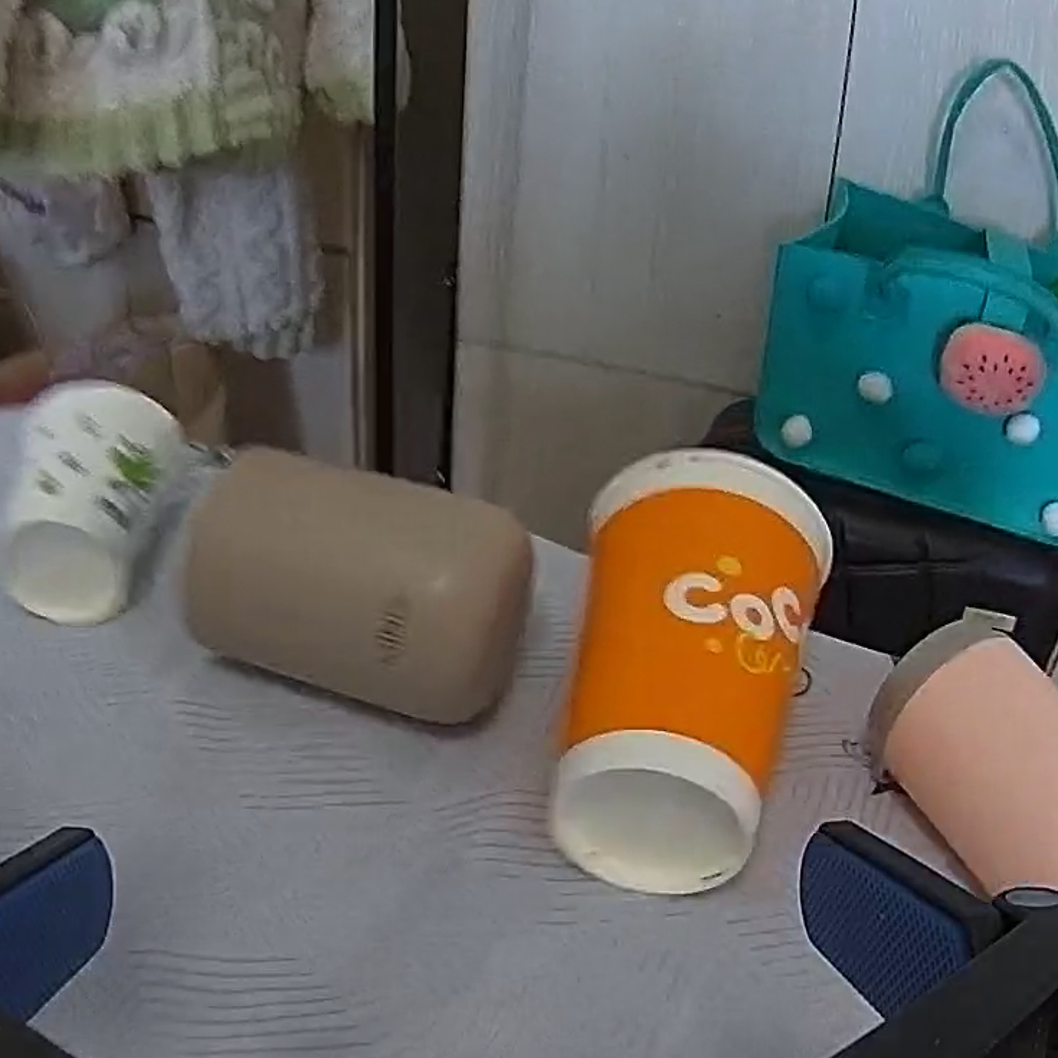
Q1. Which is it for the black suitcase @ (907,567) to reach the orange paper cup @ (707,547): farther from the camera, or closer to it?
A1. Closer.

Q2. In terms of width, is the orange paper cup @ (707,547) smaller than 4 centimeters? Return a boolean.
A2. False

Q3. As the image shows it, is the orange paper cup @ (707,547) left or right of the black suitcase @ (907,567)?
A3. Left.

